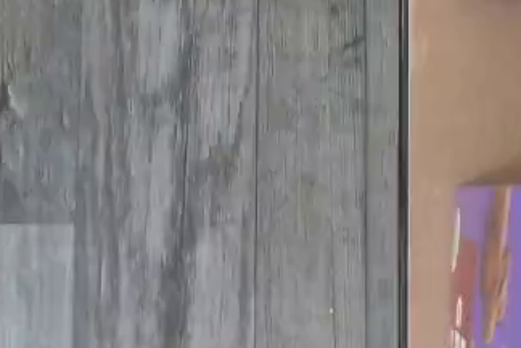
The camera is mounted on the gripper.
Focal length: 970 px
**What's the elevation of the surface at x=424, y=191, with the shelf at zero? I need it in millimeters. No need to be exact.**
0

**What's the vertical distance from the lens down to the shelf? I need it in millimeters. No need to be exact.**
351

